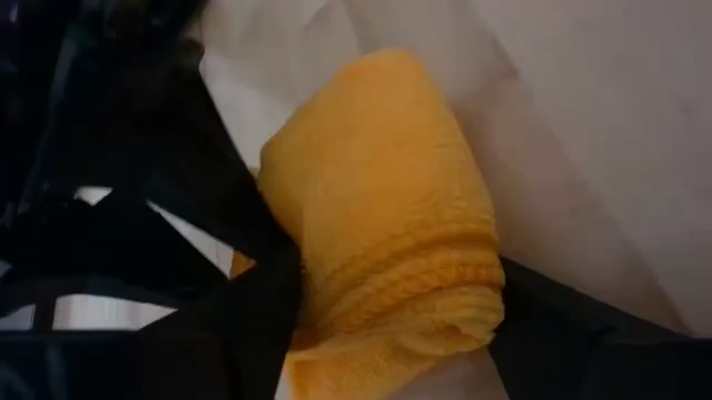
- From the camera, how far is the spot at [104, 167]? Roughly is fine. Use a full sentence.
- Along the camera's viewing axis, the spot at [104, 167] is 9 cm out.
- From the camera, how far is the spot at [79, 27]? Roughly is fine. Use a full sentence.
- Along the camera's viewing axis, the spot at [79, 27] is 8 cm out.
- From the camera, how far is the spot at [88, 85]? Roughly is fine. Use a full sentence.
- Along the camera's viewing axis, the spot at [88, 85] is 9 cm out.
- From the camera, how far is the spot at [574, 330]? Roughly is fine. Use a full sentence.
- Along the camera's viewing axis, the spot at [574, 330] is 6 cm out.
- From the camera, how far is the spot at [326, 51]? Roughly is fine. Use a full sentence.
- Along the camera's viewing axis, the spot at [326, 51] is 16 cm out.
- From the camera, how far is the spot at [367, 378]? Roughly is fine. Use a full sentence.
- Along the camera's viewing axis, the spot at [367, 378] is 10 cm out.
